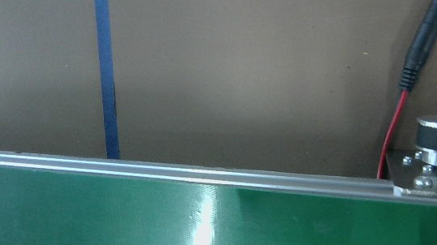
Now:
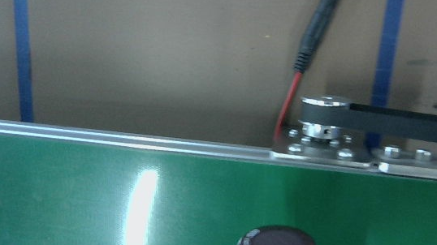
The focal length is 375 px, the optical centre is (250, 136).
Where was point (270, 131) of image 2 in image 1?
[374, 157]
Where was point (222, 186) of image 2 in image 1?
[339, 228]
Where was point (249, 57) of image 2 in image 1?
[345, 77]
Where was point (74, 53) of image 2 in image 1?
[158, 84]
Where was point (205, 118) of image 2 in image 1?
[296, 145]
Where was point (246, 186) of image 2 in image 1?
[367, 228]
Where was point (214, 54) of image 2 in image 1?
[306, 77]
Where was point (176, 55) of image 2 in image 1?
[264, 80]
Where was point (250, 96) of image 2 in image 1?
[347, 120]
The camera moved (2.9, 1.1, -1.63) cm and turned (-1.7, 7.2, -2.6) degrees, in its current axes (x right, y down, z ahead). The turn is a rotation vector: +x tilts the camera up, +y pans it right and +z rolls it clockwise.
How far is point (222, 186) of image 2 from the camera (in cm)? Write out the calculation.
Match in image 1: (339, 228)
Lens distortion: small
Corrected for the turn = (339, 228) rotated by (1.7, -7.2, 2.6) degrees = (286, 217)
Parallax in x = 286 - 222 = 64 px
Pixels from centre = 286 - 250 = 36 px
Depth = (focal length * move right - pixels from centre * move ahead) / parallax = (375 * 2.9 - 36 * (-1.63)) / 64 = (1087.5 - (-58.68)) / 64 = 1146.18 / 64 = 17.9 cm
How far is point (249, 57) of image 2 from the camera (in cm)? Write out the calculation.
Match in image 1: (345, 77)
Lens distortion: small
Corrected for the turn = (345, 77) rotated by (1.7, -7.2, 2.6) degrees = (299, 70)
Parallax in x = 299 - 249 = 50 px
Pixels from centre = 299 - 250 = 49 px
Depth = (focal length * move right - pixels from centre * move ahead) / parallax = (375 * 2.9 - 49 * (-1.63)) / 50 = (1087.5 - (-79.87)) / 50 = 1167.37 / 50 = 23.3 cm
